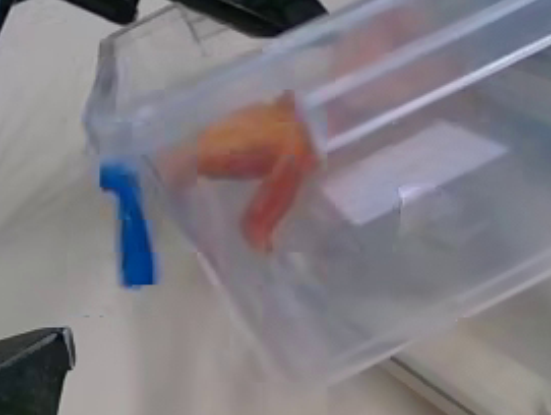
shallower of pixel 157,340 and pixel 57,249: Pixel 157,340.
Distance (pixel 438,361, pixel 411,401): 18mm.
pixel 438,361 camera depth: 252mm.
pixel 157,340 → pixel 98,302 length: 44mm.
